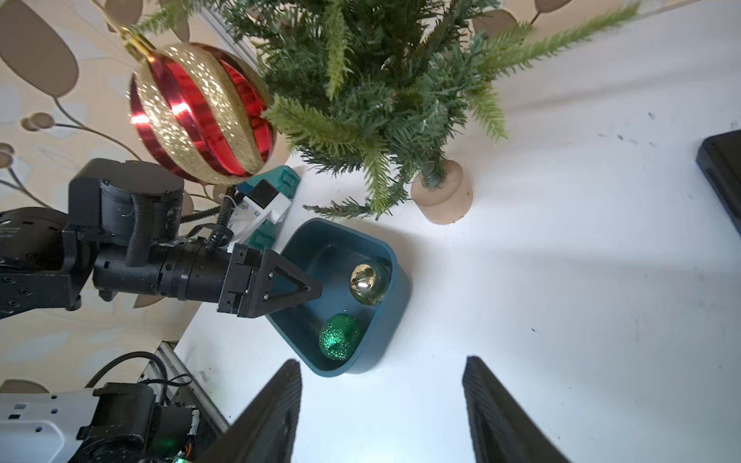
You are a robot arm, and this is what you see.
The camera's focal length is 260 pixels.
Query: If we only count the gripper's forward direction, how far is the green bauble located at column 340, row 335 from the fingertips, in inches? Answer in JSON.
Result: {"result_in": 7.0}
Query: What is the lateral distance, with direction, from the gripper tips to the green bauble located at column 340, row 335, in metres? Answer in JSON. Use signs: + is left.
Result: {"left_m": 0.045}
